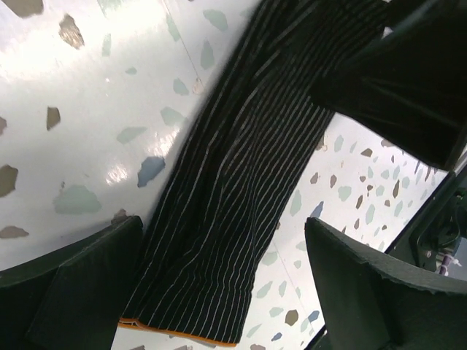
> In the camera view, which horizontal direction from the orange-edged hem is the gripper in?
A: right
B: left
A
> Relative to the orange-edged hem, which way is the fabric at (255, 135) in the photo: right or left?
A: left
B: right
B
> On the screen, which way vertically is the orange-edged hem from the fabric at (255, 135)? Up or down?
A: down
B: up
A
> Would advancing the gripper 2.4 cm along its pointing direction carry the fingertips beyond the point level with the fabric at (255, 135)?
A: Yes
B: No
B
